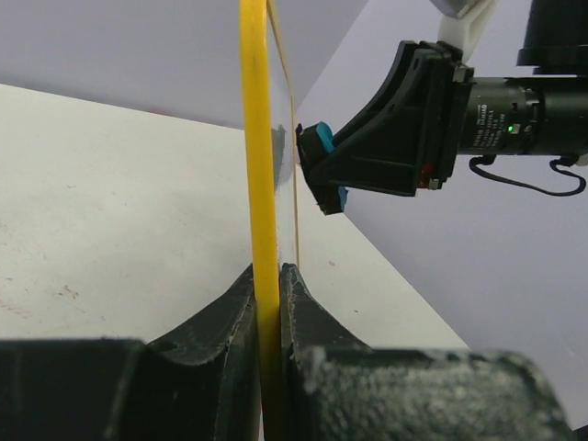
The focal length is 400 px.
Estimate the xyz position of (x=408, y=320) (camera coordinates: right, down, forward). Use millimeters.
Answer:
(186, 162, 647)

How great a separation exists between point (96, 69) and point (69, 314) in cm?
41.9

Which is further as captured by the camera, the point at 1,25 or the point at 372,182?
the point at 1,25

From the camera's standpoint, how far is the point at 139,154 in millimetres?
572

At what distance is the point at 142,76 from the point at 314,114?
405 mm

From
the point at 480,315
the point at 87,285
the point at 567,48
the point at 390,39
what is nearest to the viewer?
the point at 567,48

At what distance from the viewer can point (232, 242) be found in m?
0.541

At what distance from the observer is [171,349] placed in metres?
0.068

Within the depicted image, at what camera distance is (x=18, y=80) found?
1.763 feet

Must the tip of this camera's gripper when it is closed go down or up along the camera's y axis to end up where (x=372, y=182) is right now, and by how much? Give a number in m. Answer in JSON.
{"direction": "up", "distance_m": 0.047}

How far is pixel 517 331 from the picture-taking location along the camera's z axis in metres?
0.684

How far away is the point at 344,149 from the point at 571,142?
15.8cm

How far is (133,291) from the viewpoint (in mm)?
384

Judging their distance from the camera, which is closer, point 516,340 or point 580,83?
point 580,83

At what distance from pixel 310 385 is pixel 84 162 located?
53.6cm

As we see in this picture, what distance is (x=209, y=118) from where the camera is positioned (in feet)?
2.618

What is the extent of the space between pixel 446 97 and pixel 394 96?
0.114ft

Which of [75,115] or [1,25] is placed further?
[75,115]

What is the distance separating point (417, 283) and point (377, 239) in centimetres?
12.0

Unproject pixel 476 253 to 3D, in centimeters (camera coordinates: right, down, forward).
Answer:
(32.8, 5.9, 71.8)

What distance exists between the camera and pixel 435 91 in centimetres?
25.7

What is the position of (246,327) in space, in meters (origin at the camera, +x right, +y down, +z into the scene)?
(-0.011, 0.024, 0.088)

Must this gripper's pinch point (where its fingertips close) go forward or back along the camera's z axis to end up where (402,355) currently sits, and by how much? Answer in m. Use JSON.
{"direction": "back", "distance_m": 0.116}

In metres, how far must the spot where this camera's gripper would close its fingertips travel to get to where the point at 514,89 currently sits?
0.229

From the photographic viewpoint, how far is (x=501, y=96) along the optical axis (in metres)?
0.270

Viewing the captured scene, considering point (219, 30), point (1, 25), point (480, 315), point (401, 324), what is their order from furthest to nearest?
1. point (480, 315)
2. point (219, 30)
3. point (401, 324)
4. point (1, 25)

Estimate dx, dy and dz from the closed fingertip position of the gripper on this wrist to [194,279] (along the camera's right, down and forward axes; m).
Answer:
(-0.104, 0.048, 0.295)
